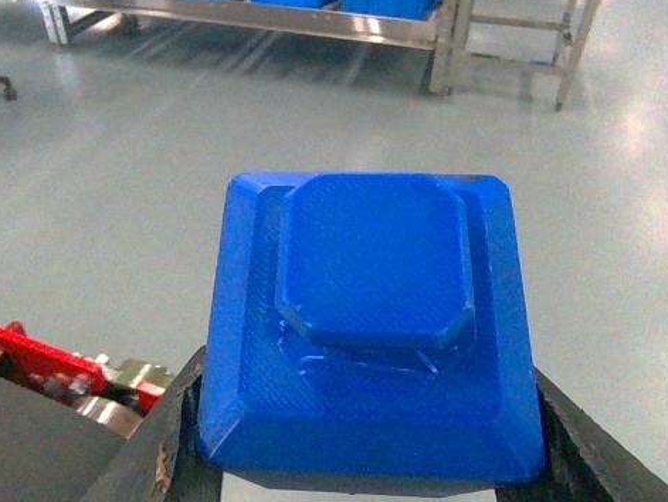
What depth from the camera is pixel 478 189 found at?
92 mm

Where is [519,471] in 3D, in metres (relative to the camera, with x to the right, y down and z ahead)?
(0.024, 0.029, 0.076)

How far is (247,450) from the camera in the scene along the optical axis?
0.242 ft

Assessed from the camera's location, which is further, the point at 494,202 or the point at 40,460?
the point at 40,460

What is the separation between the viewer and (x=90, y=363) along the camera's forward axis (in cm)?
43.4

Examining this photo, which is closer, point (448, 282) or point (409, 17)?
point (448, 282)

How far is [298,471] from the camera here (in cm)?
7.8

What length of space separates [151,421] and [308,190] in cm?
3.9

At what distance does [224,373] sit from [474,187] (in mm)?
48

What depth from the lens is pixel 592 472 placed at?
6.9cm

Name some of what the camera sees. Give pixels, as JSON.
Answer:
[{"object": "grey floor", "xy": [92, 187]}]

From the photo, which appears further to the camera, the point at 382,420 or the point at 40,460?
the point at 40,460

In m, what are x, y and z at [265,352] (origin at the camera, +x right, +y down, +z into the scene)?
(-0.009, 0.013, 0.075)

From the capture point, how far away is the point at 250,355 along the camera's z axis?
0.075 m

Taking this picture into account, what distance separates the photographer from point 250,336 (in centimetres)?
7.6

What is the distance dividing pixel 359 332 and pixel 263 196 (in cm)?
3.1

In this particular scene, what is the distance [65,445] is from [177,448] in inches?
14.18

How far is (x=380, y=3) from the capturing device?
2306mm
